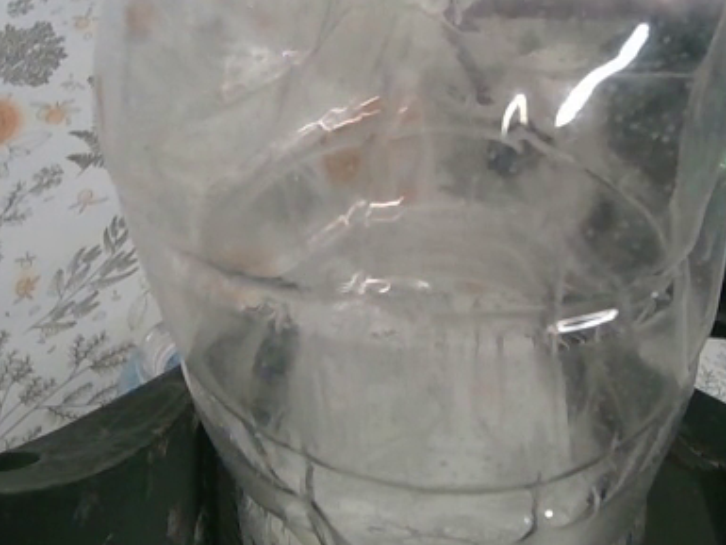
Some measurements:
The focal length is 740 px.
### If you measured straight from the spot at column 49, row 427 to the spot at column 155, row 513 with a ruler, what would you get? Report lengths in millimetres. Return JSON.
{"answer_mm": 351}

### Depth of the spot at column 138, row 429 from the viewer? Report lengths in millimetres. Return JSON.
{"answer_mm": 91}

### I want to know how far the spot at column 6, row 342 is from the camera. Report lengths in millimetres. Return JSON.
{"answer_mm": 420}

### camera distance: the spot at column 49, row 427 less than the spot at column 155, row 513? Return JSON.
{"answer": false}

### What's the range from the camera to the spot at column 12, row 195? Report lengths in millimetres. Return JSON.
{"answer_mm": 461}

